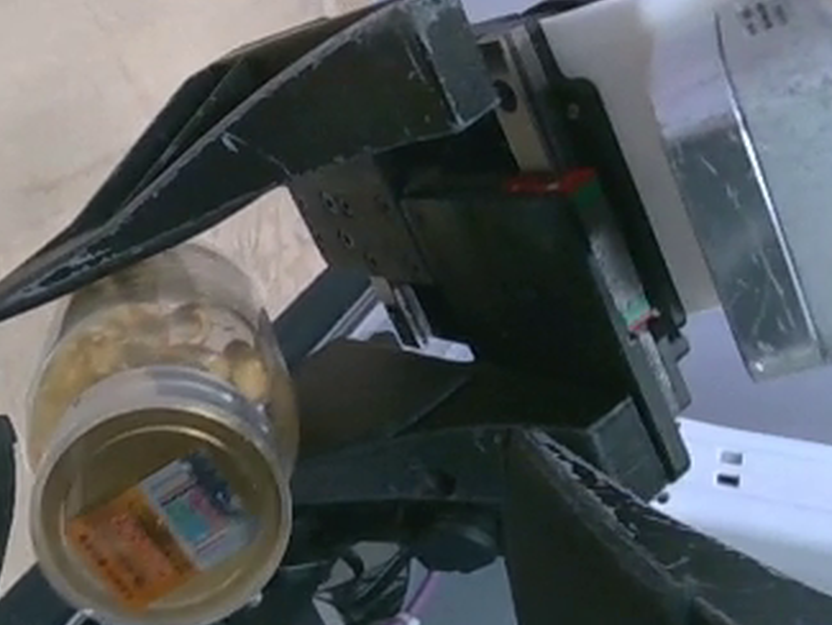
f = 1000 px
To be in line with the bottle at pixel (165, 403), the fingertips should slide 13 millimeters to the left.
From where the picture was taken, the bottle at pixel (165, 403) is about 149 millimeters away.
